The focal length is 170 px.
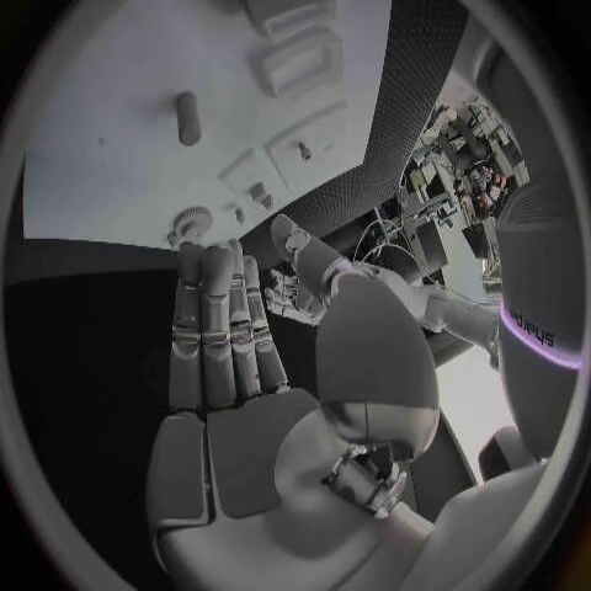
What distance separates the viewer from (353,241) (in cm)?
135.8

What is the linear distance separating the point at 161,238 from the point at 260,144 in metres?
0.194

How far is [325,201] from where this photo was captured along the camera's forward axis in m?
0.431

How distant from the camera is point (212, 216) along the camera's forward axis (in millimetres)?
248

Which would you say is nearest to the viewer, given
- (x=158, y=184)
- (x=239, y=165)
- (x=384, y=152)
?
(x=158, y=184)

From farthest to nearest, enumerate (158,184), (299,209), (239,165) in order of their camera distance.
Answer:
1. (299,209)
2. (239,165)
3. (158,184)

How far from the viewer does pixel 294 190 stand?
0.301 meters

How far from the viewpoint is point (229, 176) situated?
0.193 m

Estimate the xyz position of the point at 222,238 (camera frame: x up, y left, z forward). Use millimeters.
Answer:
(98, 148, 333)

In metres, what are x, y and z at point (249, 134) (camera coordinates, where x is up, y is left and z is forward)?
(0.144, 0.046, 0.150)

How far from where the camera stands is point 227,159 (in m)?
0.166

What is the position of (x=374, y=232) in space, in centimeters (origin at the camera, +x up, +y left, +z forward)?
(46.2, -77.2, 136.4)

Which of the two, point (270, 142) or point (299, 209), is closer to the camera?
point (270, 142)

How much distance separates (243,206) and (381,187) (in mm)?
459

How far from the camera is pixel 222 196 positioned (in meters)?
0.221

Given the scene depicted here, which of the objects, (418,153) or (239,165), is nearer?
(239,165)

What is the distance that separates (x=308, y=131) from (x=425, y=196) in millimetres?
1685

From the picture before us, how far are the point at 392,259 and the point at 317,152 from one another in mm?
1252

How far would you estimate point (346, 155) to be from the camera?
259 millimetres

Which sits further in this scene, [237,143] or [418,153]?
[418,153]

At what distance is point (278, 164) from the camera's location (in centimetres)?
21.4

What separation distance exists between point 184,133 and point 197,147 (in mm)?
67

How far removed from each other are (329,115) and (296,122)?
0.048 meters
